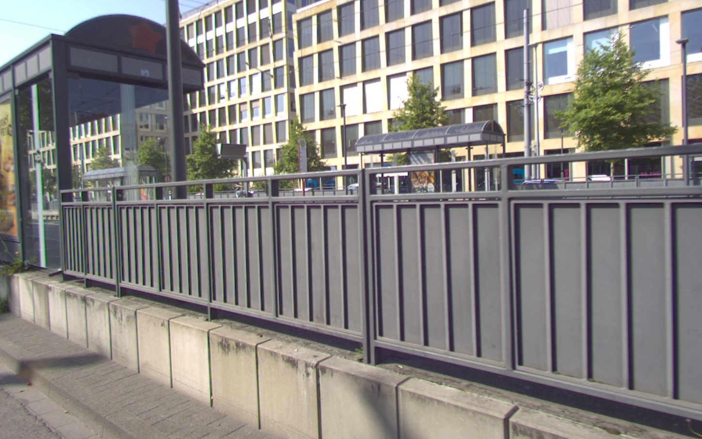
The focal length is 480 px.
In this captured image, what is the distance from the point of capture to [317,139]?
48053 mm

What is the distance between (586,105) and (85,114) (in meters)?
24.1

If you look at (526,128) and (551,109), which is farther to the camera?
(551,109)

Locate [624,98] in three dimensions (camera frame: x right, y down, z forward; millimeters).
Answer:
(14176, -6113, 24777)

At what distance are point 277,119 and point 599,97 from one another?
4851 cm

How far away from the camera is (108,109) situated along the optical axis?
827 cm

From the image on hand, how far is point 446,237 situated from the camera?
43.4ft

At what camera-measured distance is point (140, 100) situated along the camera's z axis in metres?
7.59

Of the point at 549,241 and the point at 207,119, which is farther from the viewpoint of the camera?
the point at 207,119

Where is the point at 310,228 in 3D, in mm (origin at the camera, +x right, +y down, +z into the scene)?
(-1480, 298, 17812)

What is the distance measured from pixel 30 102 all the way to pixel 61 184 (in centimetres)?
123

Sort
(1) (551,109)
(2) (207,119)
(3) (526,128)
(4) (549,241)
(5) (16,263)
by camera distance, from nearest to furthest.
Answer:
(5) (16,263)
(4) (549,241)
(3) (526,128)
(1) (551,109)
(2) (207,119)

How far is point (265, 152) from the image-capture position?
69.7 meters

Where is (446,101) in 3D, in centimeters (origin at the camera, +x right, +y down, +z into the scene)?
(775, -934, 3889)

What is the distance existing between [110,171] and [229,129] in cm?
1811

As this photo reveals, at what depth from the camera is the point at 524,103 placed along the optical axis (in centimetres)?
3491

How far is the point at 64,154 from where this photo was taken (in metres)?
5.14

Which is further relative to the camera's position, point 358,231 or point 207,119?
point 207,119

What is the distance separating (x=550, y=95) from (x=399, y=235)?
2449 centimetres

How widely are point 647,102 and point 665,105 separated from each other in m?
8.36

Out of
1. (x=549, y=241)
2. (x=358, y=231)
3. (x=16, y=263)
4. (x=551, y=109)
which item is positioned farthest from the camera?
(x=551, y=109)

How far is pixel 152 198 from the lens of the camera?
12.2 ft

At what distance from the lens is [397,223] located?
596 inches
